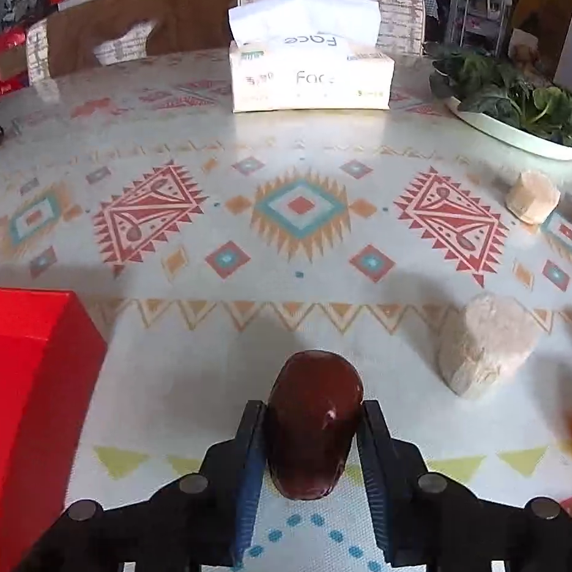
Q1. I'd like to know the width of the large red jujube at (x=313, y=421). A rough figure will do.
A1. 3 cm

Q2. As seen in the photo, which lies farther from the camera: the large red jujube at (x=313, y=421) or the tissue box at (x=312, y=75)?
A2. The tissue box

